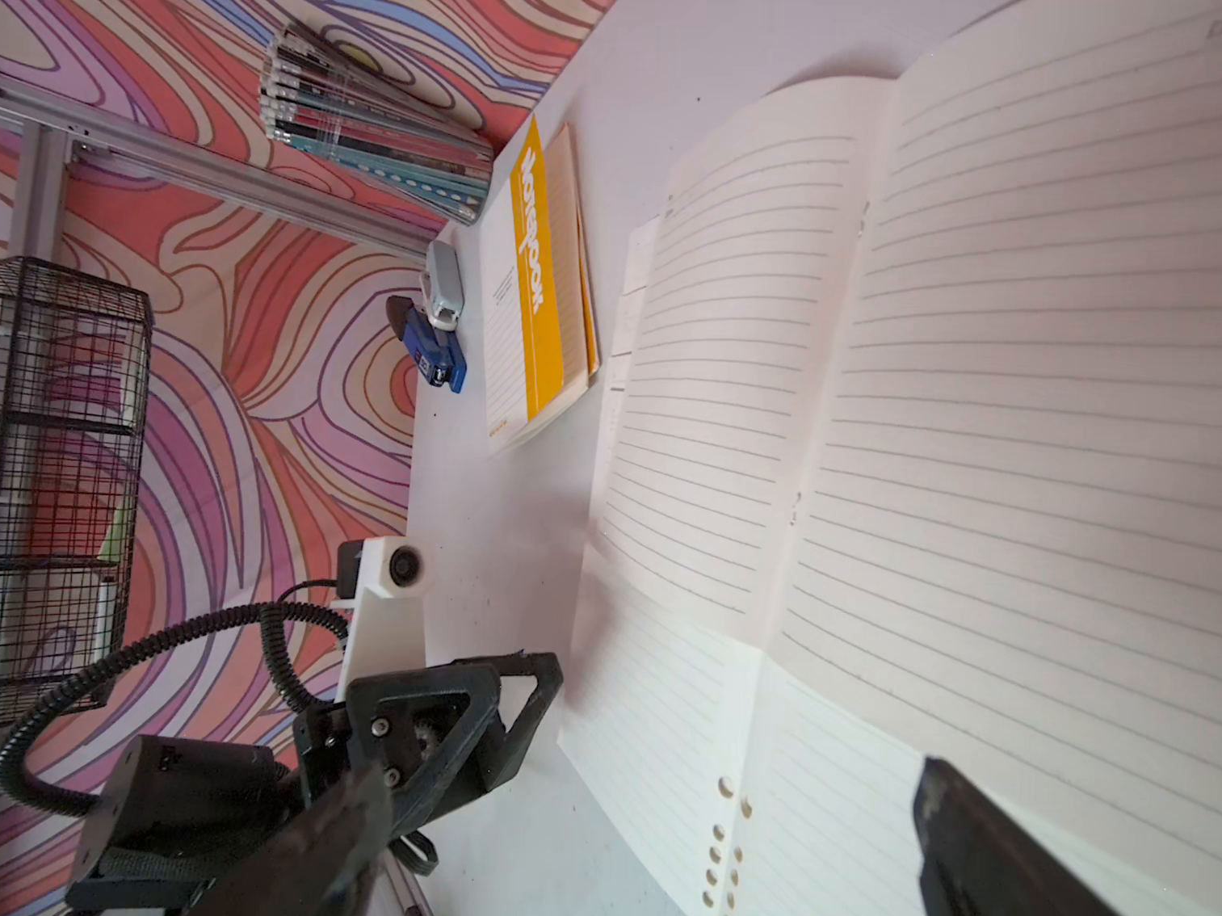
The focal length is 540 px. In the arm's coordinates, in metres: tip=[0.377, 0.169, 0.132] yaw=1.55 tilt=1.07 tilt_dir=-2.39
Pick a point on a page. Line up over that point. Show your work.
Page: at (770, 190)
Going straight down, the gripper lands at: (955, 720)
Gap right in the picture ~ -0.054 m
Gap up in the picture ~ 0.202 m
Picture right, in the arm's axes = (cos(yaw), sin(yaw)) = (cos(1.55), sin(1.55)) = (0.021, 1.000)
Picture up, in the arm's axes = (-sin(yaw), cos(yaw)) = (-1.000, 0.021)
Move = gap right * picture right + gap up * picture up = -0.054 * (0.021, 1.000) + 0.202 * (-1.000, 0.021) = (-0.203, -0.050) m
Goal = tip + move = (0.377, 0.169) + (-0.203, -0.050) = (0.174, 0.119) m
Length of the move = sqrt((-0.203)**2 + (-0.050)**2) = 0.209 m
Lined up before moving (within 0.02 m)? 0.209 >= 0.02, so no
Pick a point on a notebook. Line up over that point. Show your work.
Notebook: at (538, 321)
Going straight down, the gripper lands at: (955, 720)
Gap right in the picture ~ -0.255 m
Gap up in the picture ~ 0.220 m
Picture right, in the arm's axes = (cos(yaw), sin(yaw)) = (cos(1.55), sin(1.55)) = (0.021, 1.000)
Picture up, in the arm's axes = (-sin(yaw), cos(yaw)) = (-1.000, 0.021)
Move = gap right * picture right + gap up * picture up = -0.255 * (0.021, 1.000) + 0.220 * (-1.000, 0.021) = (-0.225, -0.250) m
Goal = tip + move = (0.377, 0.169) + (-0.225, -0.250) = (0.152, -0.081) m
Length of the move = sqrt((-0.225)**2 + (-0.250)**2) = 0.336 m
Lined up before moving (within 0.02 m)? 0.336 >= 0.02, so no
